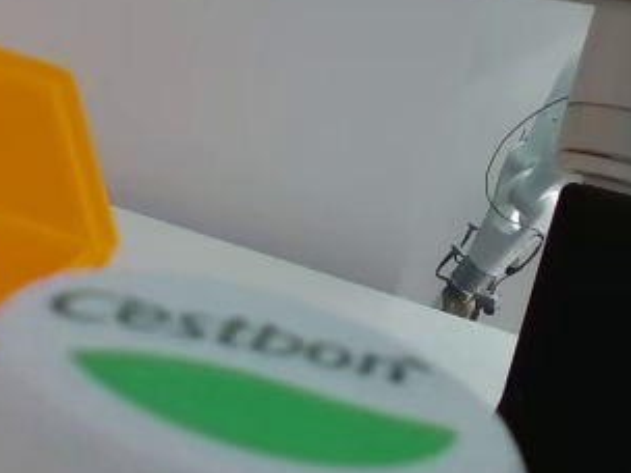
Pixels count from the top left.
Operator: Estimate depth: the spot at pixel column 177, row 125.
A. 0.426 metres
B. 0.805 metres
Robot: B.
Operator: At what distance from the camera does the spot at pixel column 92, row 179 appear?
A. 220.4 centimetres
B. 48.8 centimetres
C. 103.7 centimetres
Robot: B.
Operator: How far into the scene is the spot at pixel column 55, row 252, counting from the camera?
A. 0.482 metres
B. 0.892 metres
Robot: A.
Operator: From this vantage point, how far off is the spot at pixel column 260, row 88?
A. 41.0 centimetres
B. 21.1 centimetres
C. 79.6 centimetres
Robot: C.
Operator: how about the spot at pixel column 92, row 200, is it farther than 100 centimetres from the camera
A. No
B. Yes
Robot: A.
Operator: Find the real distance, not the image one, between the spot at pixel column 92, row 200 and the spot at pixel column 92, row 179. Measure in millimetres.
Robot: 8 millimetres
